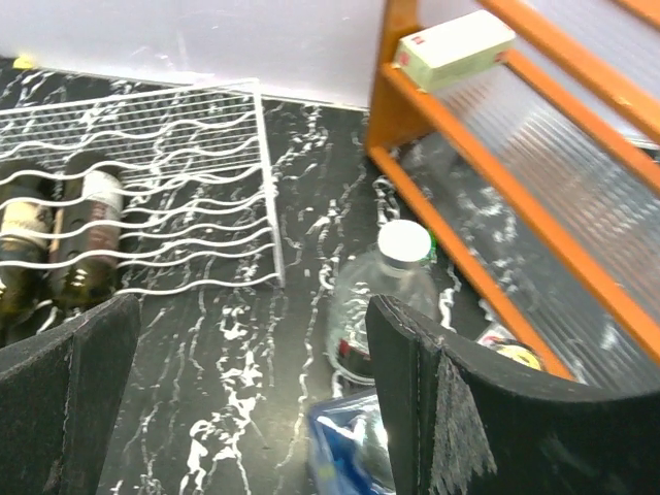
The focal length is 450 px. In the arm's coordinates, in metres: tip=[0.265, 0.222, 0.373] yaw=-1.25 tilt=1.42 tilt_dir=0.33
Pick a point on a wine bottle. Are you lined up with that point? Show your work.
Wine bottle: at (84, 281)
Going straight down, the gripper lands at: (299, 450)
Offset right in the picture ~ -0.228 m
Offset up in the picture ~ 0.169 m
Picture right, in the arm's axes = (cos(yaw), sin(yaw)) = (cos(-1.25), sin(-1.25)) = (0.315, -0.949)
Picture up, in the arm's axes = (-sin(yaw), cos(yaw)) = (0.949, 0.315)
Move = offset right * picture right + offset up * picture up = -0.228 * (0.315, -0.949) + 0.169 * (0.949, 0.315) = (0.089, 0.270) m
New position = tip + move = (0.265, 0.222) + (0.089, 0.270) = (0.354, 0.492) m
Length of the move = sqrt(0.089**2 + 0.270**2) = 0.284 m
Lined up (within 0.02 m)? 0.284 >= 0.02, so no
